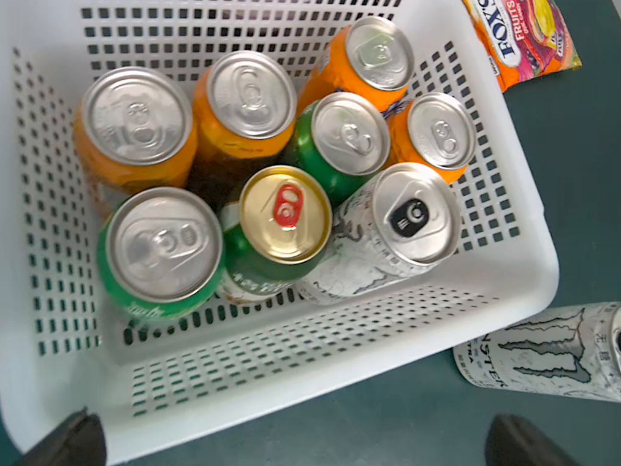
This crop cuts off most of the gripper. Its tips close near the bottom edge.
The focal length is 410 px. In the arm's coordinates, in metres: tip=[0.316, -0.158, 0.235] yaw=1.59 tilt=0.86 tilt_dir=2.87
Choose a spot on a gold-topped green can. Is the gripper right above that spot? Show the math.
Gold-topped green can: pixel (283, 213)
Going straight down, the gripper lands at: (218, 397)
Offset right in the picture ≈ 0.029 m
Offset up in the picture ≈ 0.088 m
Picture right, in the arm's axes = (cos(yaw), sin(yaw)) = (cos(1.59), sin(1.59)) = (-0.019, 1.000)
Picture up, in the arm's axes = (-sin(yaw), cos(yaw)) = (-1.000, -0.019)
Move = offset right * picture right + offset up * picture up = 0.029 * (-0.019, 1.000) + 0.088 * (-1.000, -0.019) = (-0.089, 0.027) m
Target = tip + move = (0.316, -0.158) + (-0.089, 0.027) = (0.227, -0.131) m
Length of the move = sqrt((-0.089)^2 + 0.027^2) = 0.093 m
Lined up (within 0.02 m)? 0.093 >= 0.02, so no
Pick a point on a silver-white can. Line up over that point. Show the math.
Silver-white can: pixel (407, 220)
Going straight down, the gripper lands at: (218, 397)
Offset right in the picture ≈ 0.087 m
Offset up in the picture ≈ 0.081 m
Picture right, in the arm's axes = (cos(yaw), sin(yaw)) = (cos(1.59), sin(1.59)) = (-0.019, 1.000)
Picture up, in the arm's axes = (-sin(yaw), cos(yaw)) = (-1.000, -0.019)
Move = offset right * picture right + offset up * picture up = 0.087 * (-0.019, 1.000) + 0.081 * (-1.000, -0.019) = (-0.083, 0.085) m
Target = tip + move = (0.316, -0.158) + (-0.083, 0.085) = (0.233, -0.073) m
Length of the move = sqrt((-0.083)^2 + 0.085^2) = 0.119 m
Lined up to begin with (within 0.02 m)? 0.119 >= 0.02, so no
